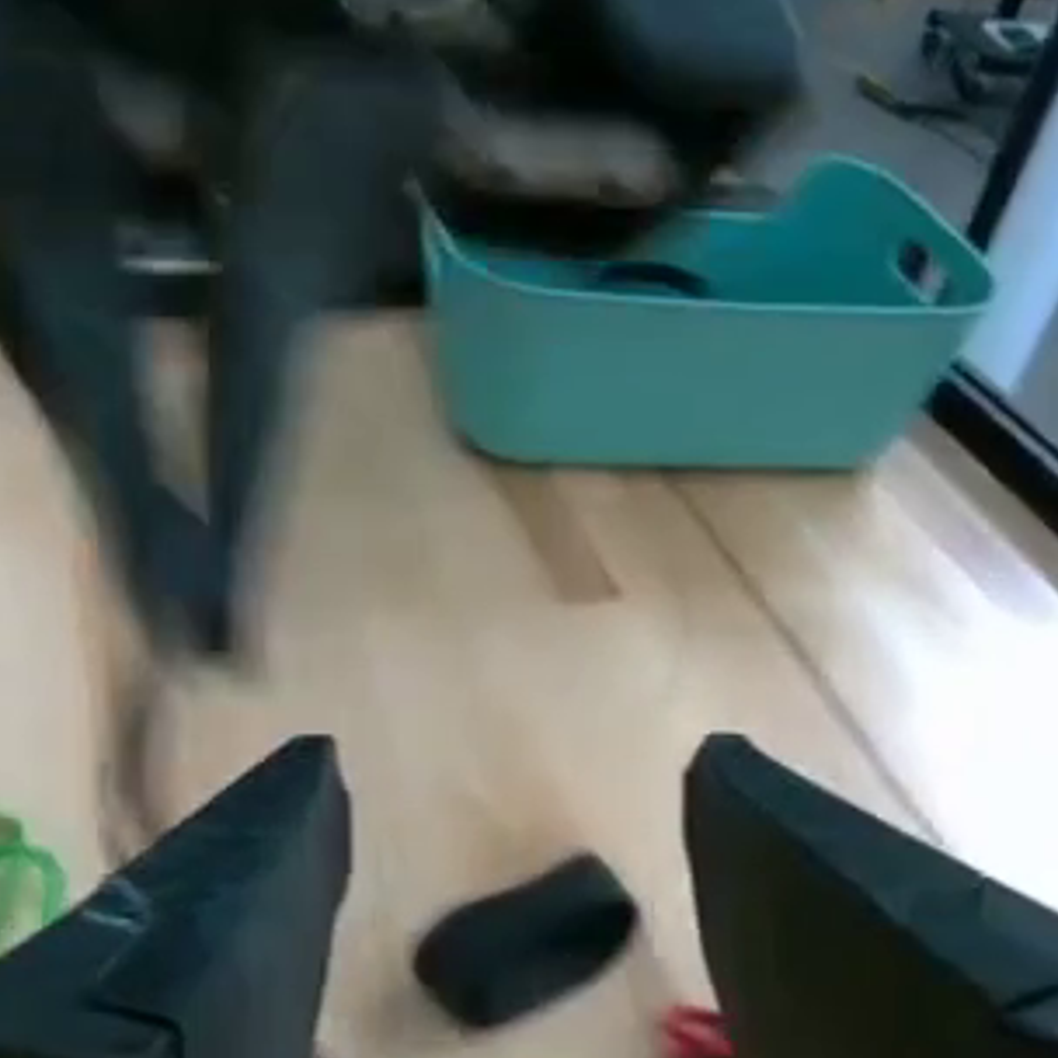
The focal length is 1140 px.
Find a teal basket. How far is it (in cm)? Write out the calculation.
Position in the image: (753, 346)
Edge pixels: (435, 345), (987, 301)
Span in pixels = √((987 − 435)² + (345 − 301)²) = 554 px
Physical span ≈ 19.7 cm
Distance = focal length × physical span ÷ span in pixels = 1140 × 19.7 ÷ 554 = 40.5 cm
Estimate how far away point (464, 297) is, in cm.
38.7
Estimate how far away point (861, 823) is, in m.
0.09
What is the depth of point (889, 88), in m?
3.38
